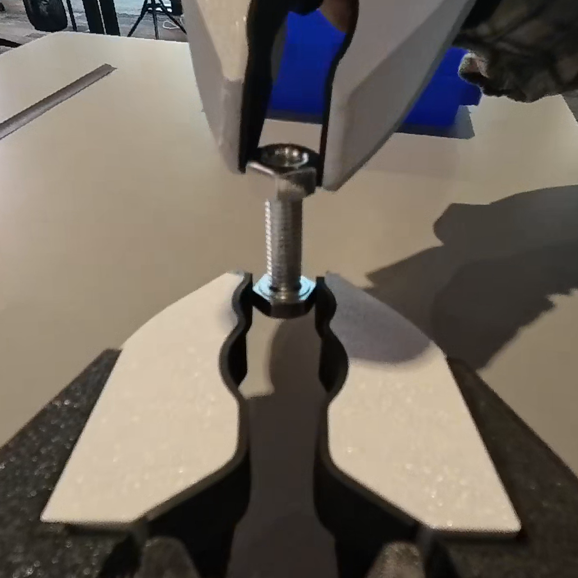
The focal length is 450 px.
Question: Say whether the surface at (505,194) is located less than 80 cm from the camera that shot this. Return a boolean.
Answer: true

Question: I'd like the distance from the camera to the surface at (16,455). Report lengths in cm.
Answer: 7.0

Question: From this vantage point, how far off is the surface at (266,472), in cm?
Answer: 20.1

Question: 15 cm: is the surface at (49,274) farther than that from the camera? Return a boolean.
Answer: true

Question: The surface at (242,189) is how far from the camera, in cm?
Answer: 39.1

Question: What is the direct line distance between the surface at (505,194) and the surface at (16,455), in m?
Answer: 0.415

